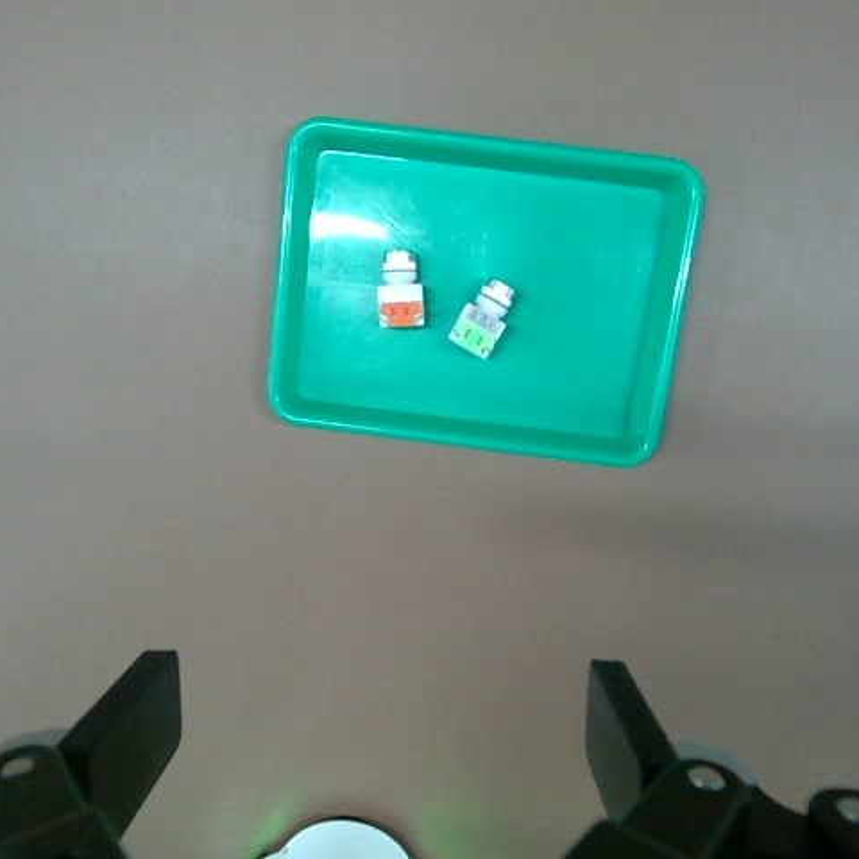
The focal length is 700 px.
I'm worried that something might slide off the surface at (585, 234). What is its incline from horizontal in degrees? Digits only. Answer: 1
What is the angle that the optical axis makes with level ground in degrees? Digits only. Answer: 79
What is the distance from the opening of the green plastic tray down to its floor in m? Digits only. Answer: 0.023
